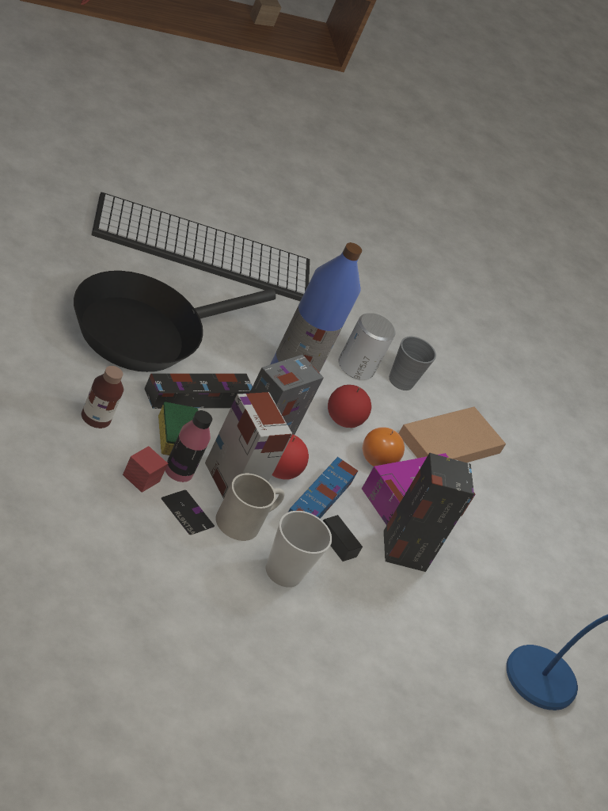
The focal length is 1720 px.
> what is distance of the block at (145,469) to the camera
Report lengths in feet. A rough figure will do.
9
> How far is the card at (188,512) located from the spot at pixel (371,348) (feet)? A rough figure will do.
2
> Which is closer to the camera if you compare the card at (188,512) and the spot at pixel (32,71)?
card at (188,512)
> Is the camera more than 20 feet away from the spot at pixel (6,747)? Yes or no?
no
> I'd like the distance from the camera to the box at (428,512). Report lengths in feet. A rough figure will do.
9
